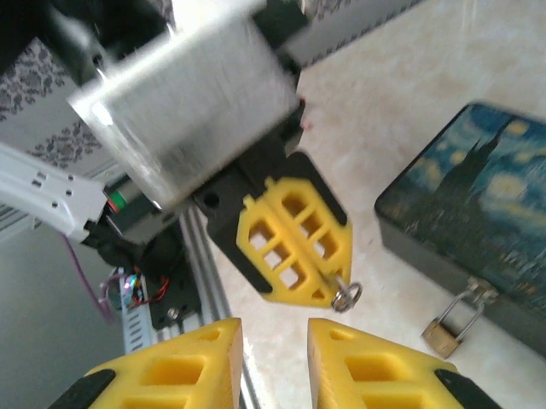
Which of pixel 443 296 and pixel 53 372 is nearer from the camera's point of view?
pixel 443 296

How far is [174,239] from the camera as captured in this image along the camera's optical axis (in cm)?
48.1

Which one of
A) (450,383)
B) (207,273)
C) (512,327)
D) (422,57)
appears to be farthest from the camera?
(422,57)

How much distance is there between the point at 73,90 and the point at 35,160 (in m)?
0.296

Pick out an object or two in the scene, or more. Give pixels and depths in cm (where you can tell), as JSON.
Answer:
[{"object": "table", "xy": [384, 112], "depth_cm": 51.9}, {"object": "starry-night tin", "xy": [478, 205], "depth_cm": 30.5}, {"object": "clasp", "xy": [478, 294], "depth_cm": 28.7}, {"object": "key ring", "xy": [347, 295]}]

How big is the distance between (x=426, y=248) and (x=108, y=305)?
440 millimetres

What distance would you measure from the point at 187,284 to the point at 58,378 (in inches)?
8.60

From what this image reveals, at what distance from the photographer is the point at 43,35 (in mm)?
160

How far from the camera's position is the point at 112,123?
63 millimetres

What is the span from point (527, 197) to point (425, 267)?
111mm

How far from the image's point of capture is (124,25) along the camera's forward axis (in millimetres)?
146

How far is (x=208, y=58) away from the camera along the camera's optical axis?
2.64 inches

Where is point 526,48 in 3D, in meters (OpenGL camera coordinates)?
(0.374, 0.235, -0.490)

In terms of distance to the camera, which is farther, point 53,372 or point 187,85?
point 53,372

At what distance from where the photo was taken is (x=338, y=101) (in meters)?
0.566

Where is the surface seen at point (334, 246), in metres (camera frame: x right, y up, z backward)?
(0.027, -0.017, -0.147)

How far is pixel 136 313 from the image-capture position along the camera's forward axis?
18.48 inches

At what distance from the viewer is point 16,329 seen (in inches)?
20.87
